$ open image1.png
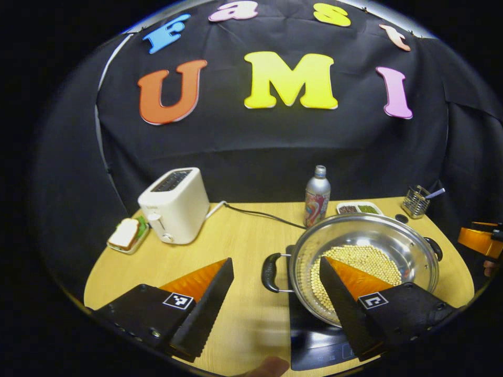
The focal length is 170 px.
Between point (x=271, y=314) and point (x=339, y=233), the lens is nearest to point (x=271, y=314).
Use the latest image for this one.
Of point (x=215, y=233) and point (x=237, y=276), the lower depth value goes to point (x=237, y=276).
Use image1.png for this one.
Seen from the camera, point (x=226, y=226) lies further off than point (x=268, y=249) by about 9.1 cm.
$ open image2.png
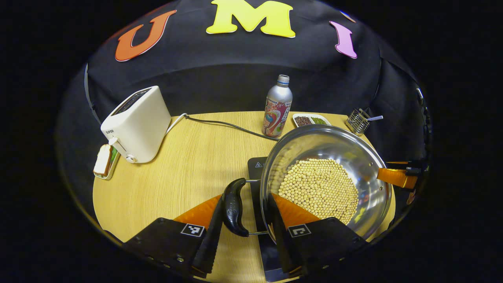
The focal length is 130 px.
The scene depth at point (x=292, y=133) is 18.7 cm.
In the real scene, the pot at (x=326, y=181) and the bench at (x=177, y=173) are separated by 31.1 cm, point to point.
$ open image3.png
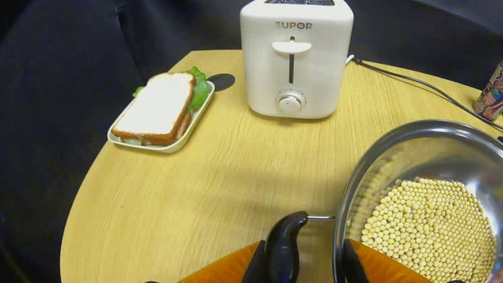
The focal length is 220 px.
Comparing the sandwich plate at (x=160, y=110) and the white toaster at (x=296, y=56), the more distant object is the sandwich plate.
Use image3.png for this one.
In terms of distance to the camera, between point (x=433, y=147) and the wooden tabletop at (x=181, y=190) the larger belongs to the wooden tabletop at (x=181, y=190).
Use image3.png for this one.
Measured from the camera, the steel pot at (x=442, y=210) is 14.7 cm away.
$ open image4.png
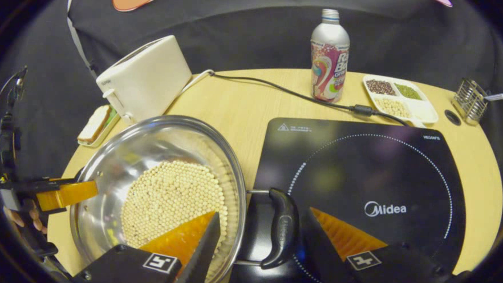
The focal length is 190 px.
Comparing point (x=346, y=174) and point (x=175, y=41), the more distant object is point (x=175, y=41).
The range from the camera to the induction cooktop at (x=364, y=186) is 15.3 cm.
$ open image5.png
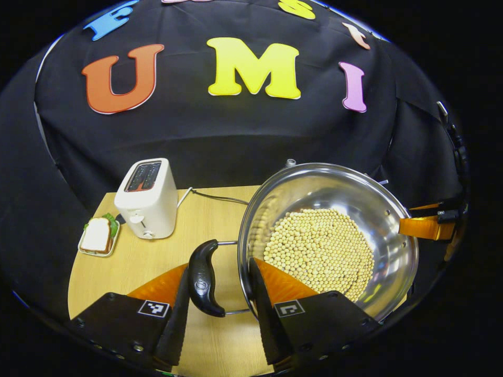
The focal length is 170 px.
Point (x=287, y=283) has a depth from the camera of 10.0 cm.
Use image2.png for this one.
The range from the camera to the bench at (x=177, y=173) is 24.4 cm.
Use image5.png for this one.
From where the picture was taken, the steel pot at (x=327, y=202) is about 24.3 cm away.
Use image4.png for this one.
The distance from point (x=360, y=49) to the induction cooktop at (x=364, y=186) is 48.1 cm.
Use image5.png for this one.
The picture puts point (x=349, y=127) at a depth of 64.7 cm.
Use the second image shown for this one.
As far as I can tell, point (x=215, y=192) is 22.3 cm from the camera.
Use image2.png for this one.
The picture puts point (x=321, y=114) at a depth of 44.5 cm.
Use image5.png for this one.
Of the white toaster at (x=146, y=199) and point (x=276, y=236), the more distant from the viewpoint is the white toaster at (x=146, y=199).
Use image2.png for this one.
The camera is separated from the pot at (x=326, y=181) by 19.4 cm.
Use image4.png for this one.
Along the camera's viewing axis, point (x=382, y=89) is 30.1 cm out.
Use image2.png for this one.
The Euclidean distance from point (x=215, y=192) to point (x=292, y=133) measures 18.8 cm.
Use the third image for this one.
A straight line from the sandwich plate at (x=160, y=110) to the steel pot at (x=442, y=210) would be 34.3 cm long.
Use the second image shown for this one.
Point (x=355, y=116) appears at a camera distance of 35.2 cm.
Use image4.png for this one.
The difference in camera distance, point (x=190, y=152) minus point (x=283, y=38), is -21.8 cm.
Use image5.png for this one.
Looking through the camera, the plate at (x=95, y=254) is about 26.4 cm away.
